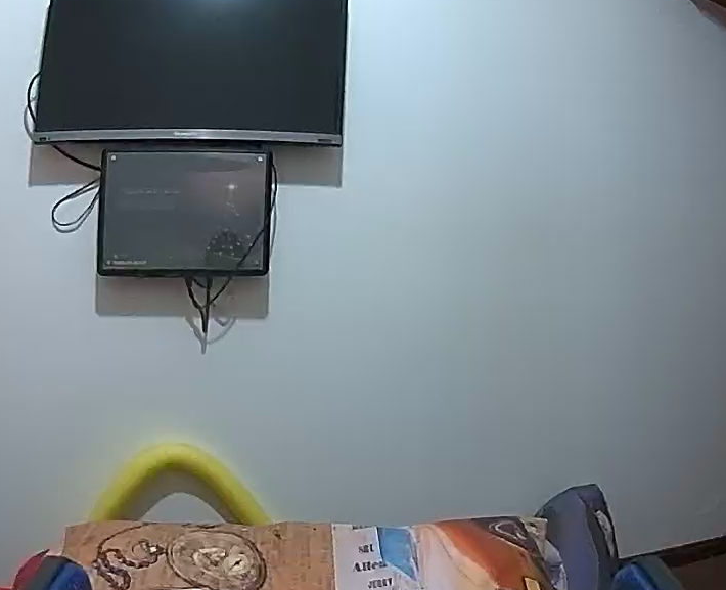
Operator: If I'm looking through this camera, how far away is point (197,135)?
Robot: about 136.5 cm
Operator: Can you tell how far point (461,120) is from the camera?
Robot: about 160.4 cm
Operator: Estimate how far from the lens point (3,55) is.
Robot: about 129.6 cm
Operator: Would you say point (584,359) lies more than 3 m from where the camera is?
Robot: no
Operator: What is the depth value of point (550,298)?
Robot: about 169.1 cm
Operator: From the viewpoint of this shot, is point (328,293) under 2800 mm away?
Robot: yes
